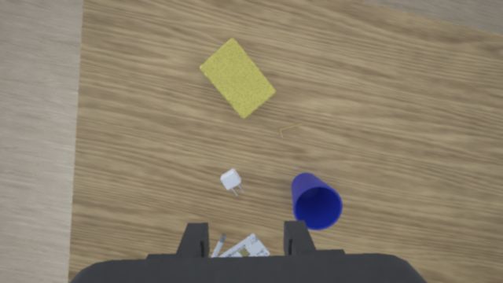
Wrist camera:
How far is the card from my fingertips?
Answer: 35.7 cm
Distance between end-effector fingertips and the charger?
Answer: 27.9 cm
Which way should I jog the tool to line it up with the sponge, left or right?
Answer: left
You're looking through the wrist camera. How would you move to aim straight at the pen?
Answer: left by 4.8 cm; down by 20.9 cm
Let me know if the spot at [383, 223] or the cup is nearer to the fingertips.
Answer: the cup
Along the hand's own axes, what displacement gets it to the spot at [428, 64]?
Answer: right by 29.4 cm; up by 11.0 cm; forward by 28.3 cm
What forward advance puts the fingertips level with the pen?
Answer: 27.2 cm
